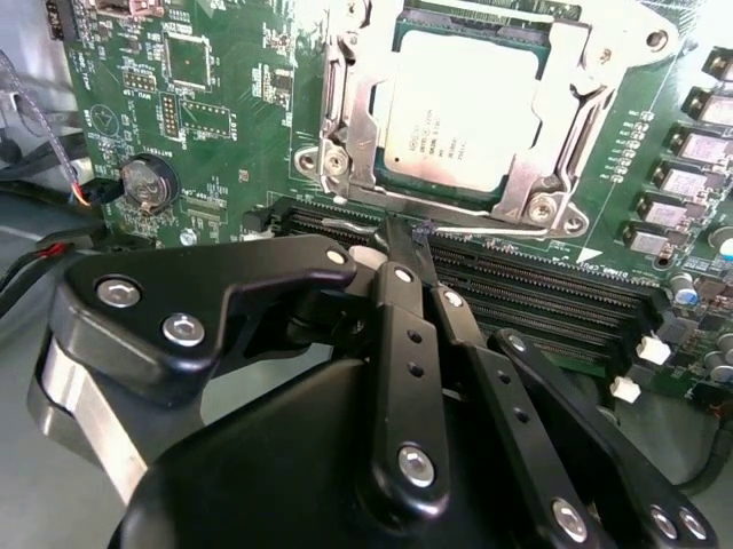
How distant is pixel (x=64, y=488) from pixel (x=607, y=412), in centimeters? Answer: 18.3cm
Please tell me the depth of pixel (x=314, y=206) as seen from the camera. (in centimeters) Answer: Somewhere near 17.2cm.
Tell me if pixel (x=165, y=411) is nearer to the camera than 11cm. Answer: yes
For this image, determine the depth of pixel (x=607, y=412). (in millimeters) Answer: 172mm, roughly.
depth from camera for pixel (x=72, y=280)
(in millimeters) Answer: It's 70mm away.
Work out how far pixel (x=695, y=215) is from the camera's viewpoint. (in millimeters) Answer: The camera is 139mm from pixel (x=695, y=215).
